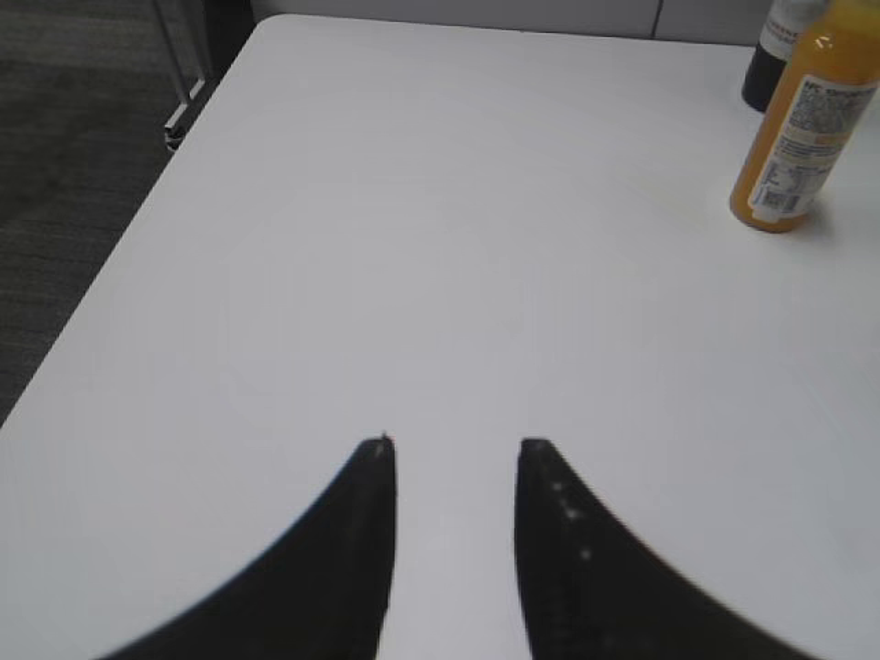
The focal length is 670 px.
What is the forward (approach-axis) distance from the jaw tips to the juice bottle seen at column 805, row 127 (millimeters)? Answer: 333 millimeters.
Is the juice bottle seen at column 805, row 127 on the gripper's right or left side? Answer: Right.
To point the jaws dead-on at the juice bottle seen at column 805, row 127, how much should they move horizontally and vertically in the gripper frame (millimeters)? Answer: Right 218 millimeters and up 32 millimeters.
